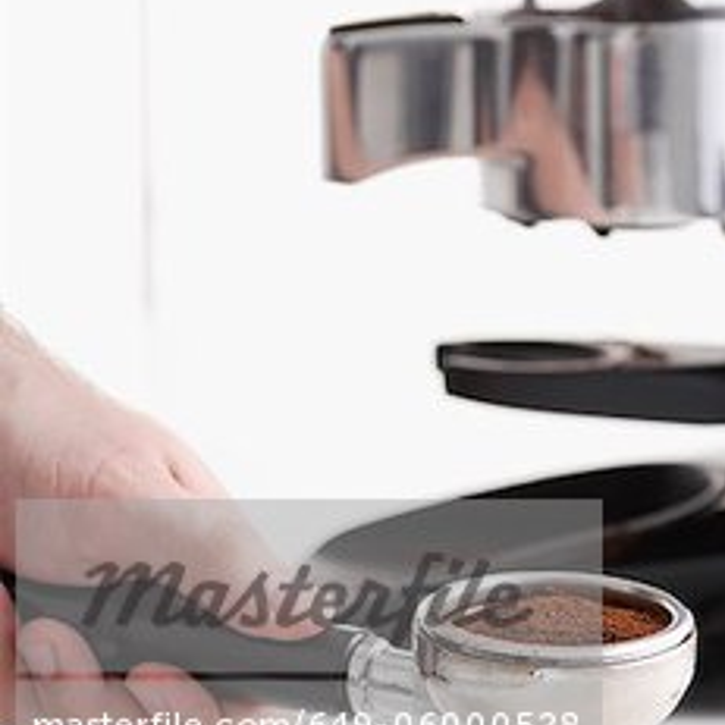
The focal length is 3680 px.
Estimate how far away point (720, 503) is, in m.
1.195
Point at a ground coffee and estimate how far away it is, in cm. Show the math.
Pixel: (566, 619)
Edge pixels: (456, 619), (666, 619)
Apparent size = 666 − 456 = 210 px
Real size ≈ 5.4 cm
Depth = focal length × real size / apparent size = 3680 × 5.4 / 210 = 94.6 cm
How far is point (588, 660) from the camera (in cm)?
90.3
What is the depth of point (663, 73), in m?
1.108
